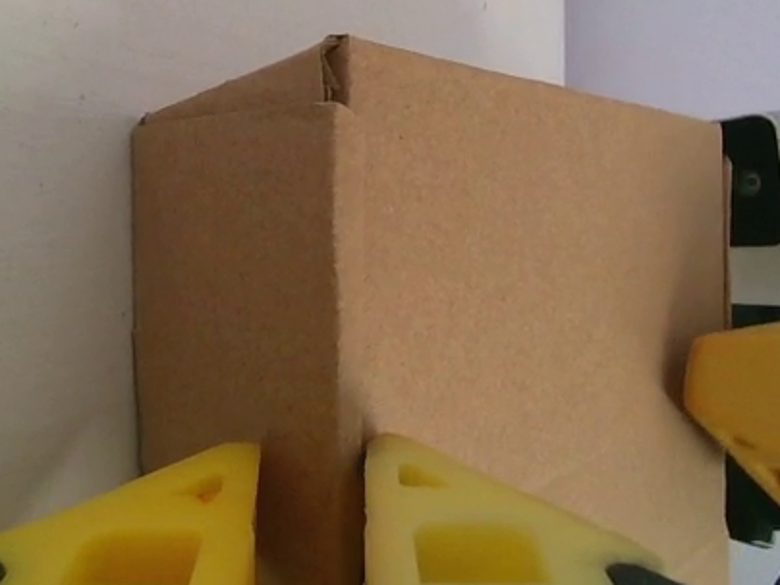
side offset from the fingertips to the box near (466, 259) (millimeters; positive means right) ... 21
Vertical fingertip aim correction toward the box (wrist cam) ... up
